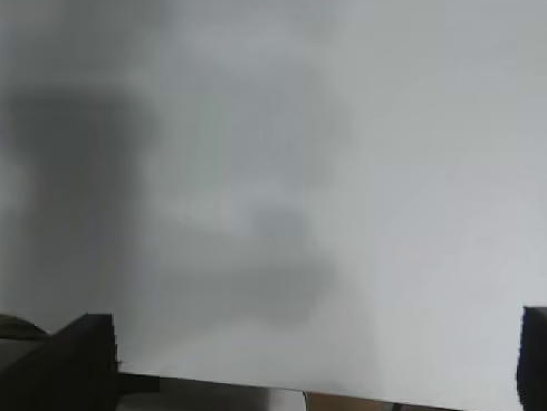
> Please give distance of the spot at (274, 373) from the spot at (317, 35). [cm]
16.8 cm.
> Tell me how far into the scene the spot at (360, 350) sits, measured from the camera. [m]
0.277 m.
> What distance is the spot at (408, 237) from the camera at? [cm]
27.6 cm.
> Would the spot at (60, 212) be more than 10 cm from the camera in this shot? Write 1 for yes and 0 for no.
1
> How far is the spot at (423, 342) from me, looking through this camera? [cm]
27.5 cm.
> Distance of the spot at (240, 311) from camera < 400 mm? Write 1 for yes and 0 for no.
1
